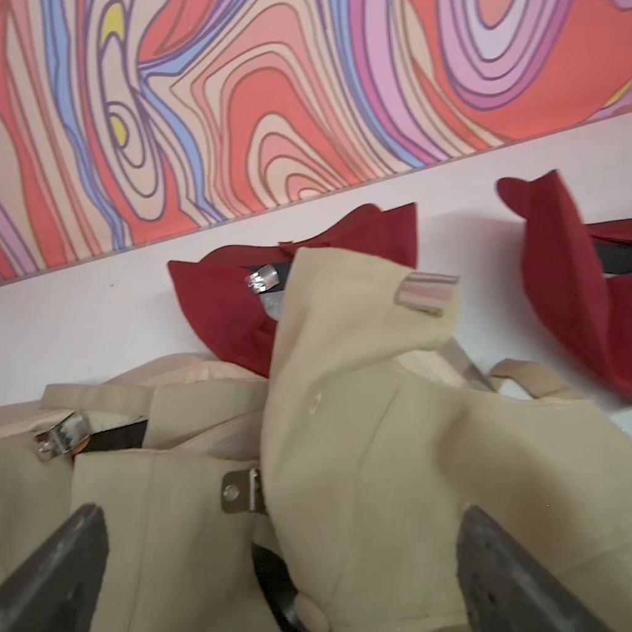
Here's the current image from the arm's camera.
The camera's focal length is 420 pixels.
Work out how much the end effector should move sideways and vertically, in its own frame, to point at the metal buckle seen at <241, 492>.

Go 0.016 metres to the left and 0.086 metres down.

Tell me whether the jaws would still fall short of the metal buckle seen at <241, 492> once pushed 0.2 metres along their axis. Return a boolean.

false

